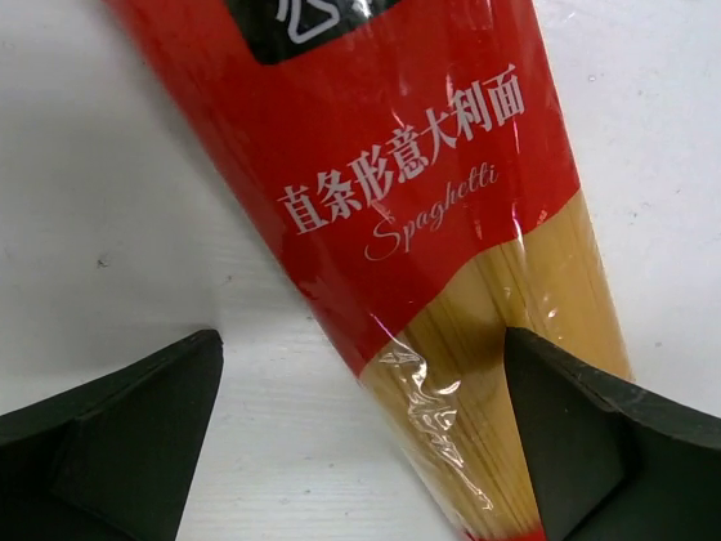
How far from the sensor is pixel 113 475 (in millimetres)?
91

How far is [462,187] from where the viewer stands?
0.12 metres

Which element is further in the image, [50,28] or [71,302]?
[71,302]

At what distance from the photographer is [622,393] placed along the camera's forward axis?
0.291ft

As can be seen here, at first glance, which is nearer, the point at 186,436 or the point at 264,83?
the point at 264,83

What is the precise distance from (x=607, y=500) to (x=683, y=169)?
0.13m

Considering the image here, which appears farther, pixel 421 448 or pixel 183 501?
pixel 421 448

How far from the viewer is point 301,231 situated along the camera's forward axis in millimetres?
115

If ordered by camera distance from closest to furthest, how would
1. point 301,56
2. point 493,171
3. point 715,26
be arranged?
1. point 301,56
2. point 493,171
3. point 715,26

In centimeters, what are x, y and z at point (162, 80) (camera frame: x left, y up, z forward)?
(4.0, 3.8, 10.4)

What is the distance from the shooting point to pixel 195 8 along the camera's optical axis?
3.66 inches

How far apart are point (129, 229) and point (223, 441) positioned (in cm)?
7.7

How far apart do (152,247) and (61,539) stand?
77 mm

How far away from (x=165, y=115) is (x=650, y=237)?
0.513ft

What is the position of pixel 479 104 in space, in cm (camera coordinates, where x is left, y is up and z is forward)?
(-2.6, 3.7, 11.1)

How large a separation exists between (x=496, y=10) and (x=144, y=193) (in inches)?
3.72

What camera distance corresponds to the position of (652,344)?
0.628 feet

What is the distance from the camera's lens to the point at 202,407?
135 millimetres

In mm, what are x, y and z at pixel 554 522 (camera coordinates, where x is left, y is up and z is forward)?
(-41, -53, 103)

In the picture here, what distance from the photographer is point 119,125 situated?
0.402 feet

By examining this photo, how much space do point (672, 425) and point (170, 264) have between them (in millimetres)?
121

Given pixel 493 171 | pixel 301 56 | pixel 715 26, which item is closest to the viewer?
pixel 301 56

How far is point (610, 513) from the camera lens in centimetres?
7.7
